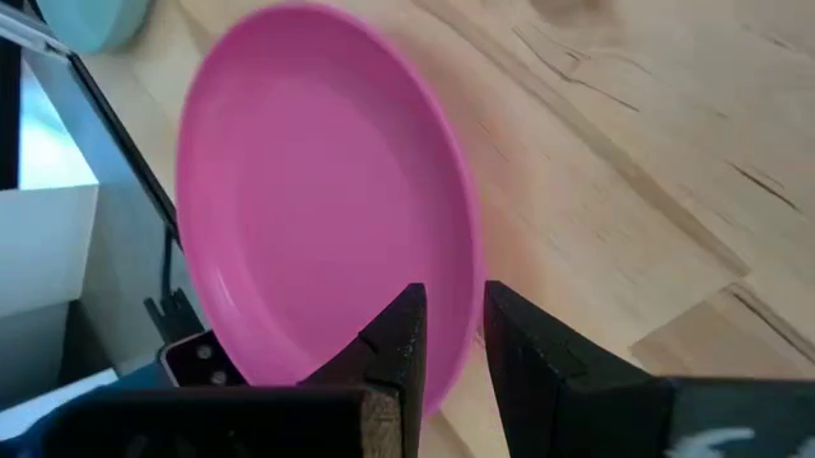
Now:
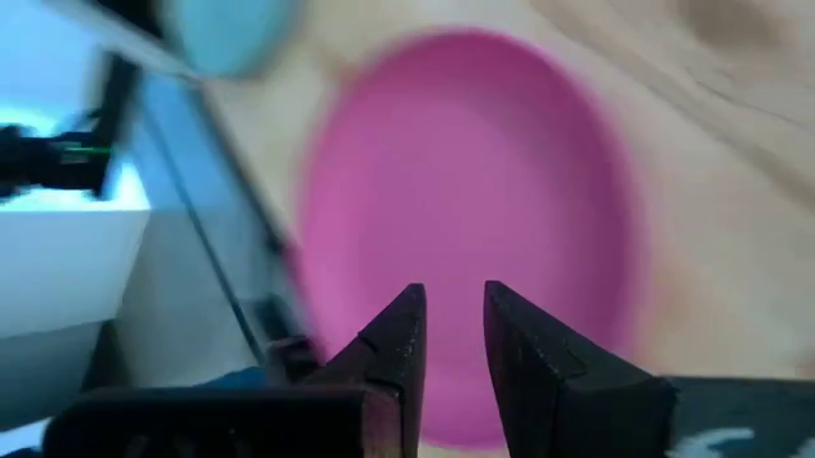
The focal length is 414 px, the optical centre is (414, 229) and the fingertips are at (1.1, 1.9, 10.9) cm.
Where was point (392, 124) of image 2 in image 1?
[257, 106]
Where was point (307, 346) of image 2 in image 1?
[207, 347]
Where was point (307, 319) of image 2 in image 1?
[206, 319]
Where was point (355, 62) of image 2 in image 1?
[219, 35]
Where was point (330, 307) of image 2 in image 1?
[226, 305]
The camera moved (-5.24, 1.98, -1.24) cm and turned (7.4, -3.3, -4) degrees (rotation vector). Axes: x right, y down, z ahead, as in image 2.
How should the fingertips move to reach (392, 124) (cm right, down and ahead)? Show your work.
Match in image 1: (257, 106)
Lens distortion: small
With the camera's turn undone = (257, 106) rotated by (-7.4, 3.3, 4) degrees = (295, 155)
Shift in x = 295 − 392 = -97 px
Pixels from centre = 295 − 414 = -119 px
Depth = (focal length × move right − pixels from centre × move ahead) / shift = (414 × (-5.24) − (-119) × (-1.24)) / (-97) = (-2169.36 − 147.56) / (-97) = -2316.92 / (-97) = 23.9 cm
Right of the camera = (x − centre x) × depth / focal length = (392 − 414) × 23.9 / 414 = -1.3 cm
Down from the camera = (y − centre y) × depth / focal length = (124 − 229) × 23.9 / 414 = -6.1 cm
From the fingertips = (right, down, depth) − fingertips = (-1.3, -6.1, 23.9) − (1.1, 1.9, 10.9) = (-2.4, -8.0, 13.0) cm
Between the fingers? no
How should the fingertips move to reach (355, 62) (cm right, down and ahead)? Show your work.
Match in image 1: (219, 35)
Lens distortion: small
With the camera's turn undone = (219, 35) rotated by (-7.4, 3.3, 4) degrees = (267, 89)
Shift in x = 267 − 355 = -88 px
Pixels from centre = 267 − 414 = -147 px
Depth = (focal length × move right − pixels from centre × move ahead) / shift = (414 × (-5.24) − (-147) × (-1.24)) / (-88) = (-2169.36 − 182.28) / (-88) = -2351.64 / (-88) = 26.7 cm
Right of the camera = (x − centre x) × depth / focal length = (355 − 414) × 26.7 / 414 = -3.8 cm
Down from the camera = (y − centre y) × depth / focal length = (62 − 229) × 26.7 / 414 = -10.8 cm
From the fingertips = (right, down, depth) − fingertips = (-3.8, -10.8, 26.7) − (1.1, 1.9, 10.9) = (-4.9, -12.7, 15.8) cm
Between the fingers? no
